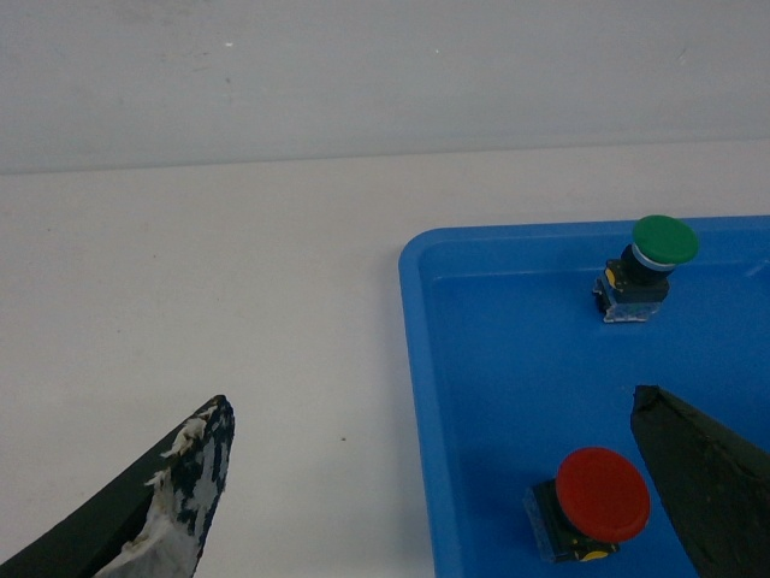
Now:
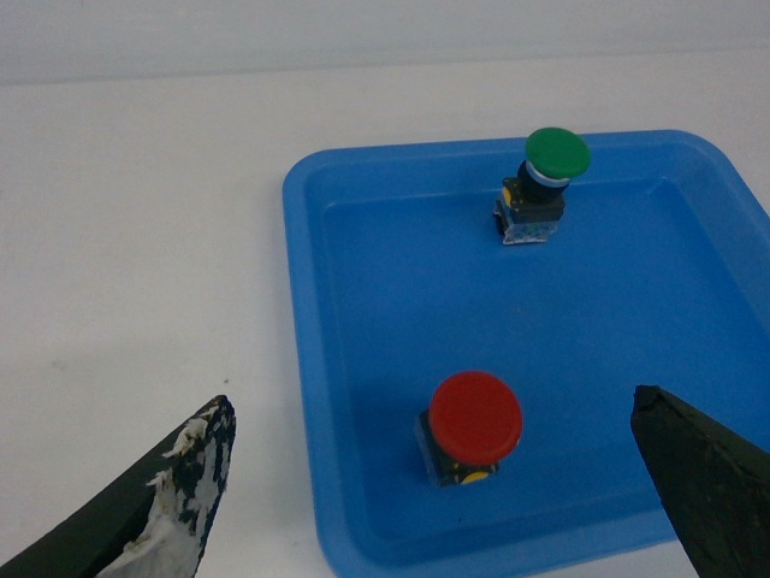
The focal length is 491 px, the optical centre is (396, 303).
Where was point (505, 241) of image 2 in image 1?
[606, 319]
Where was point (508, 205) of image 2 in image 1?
[611, 285]
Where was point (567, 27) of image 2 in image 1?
[656, 116]
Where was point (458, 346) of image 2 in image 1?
[564, 420]
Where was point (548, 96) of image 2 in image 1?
[640, 181]
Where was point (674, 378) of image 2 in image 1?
out of view
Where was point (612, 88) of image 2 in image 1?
[705, 173]
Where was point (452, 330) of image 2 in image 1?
[557, 404]
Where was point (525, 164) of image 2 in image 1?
[630, 248]
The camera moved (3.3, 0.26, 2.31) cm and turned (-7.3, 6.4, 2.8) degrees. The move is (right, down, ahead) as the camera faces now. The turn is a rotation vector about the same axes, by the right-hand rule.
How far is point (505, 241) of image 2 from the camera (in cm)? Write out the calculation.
Same point in image 1: (606, 319)
Lens distortion: small
Without the rotation = (606, 319) rotated by (7.3, -6.4, -2.8) degrees = (544, 248)
Disparity in x = 544 - 505 = 39 px
Pixels from centre = 544 - 396 = 148 px
Depth = (focal length * move right - pixels from centre * move ahead) / disparity = (491 * 3.3 - 148 * 2.31) / 39 = (1620.3 - 341.88) / 39 = 1278.42 / 39 = 32.8 cm
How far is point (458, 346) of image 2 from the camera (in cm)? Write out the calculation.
Same point in image 1: (564, 420)
Lens distortion: small
Without the rotation = (564, 420) rotated by (7.3, -6.4, -2.8) degrees = (506, 346)
Disparity in x = 506 - 458 = 48 px
Pixels from centre = 506 - 396 = 110 px
Depth = (focal length * move right - pixels from centre * move ahead) / disparity = (491 * 3.3 - 110 * 2.31) / 48 = (1620.3 - 254.1) / 48 = 1366.2 / 48 = 28.5 cm
